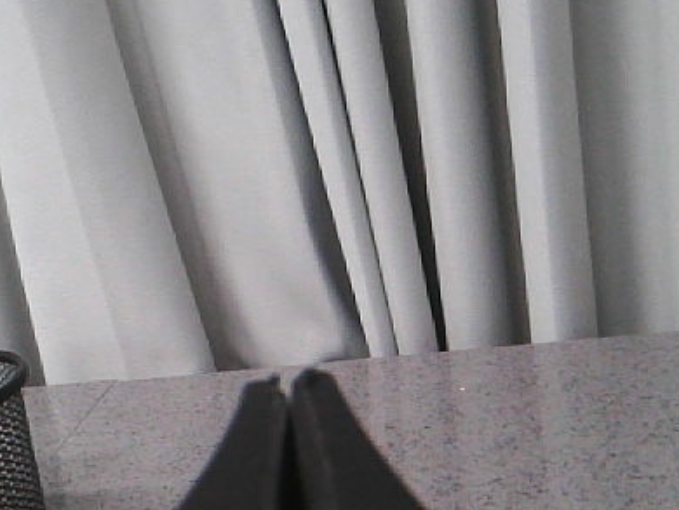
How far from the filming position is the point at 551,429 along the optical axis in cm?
48.5

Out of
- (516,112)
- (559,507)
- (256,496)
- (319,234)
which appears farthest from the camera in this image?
(319,234)

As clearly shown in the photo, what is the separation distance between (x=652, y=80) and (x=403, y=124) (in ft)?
0.55

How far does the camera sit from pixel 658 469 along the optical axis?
1.418ft

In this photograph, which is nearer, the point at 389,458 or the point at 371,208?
the point at 389,458

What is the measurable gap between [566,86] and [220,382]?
12.35 inches

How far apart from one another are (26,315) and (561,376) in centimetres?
40.0

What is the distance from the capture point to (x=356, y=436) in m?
0.09

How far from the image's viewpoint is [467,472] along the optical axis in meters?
0.45

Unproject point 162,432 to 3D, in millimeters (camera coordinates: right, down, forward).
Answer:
(-111, 111, 535)

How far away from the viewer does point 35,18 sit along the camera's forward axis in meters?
0.56

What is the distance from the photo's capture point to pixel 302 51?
57.5cm

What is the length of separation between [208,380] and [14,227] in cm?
18.4

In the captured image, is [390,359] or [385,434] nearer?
[385,434]

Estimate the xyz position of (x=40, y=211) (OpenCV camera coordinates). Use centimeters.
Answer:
(-21.8, -3.2, 61.1)

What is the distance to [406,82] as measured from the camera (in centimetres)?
59.8

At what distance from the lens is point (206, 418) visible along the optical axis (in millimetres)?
549

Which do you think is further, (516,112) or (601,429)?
(516,112)

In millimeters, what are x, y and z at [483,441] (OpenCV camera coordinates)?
(78, 101, 480)

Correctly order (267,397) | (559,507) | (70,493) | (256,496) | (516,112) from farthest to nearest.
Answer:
(516,112), (70,493), (559,507), (267,397), (256,496)

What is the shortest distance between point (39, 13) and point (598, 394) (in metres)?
0.43

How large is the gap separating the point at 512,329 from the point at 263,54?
0.27 m

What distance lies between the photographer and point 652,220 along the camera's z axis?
61.2cm
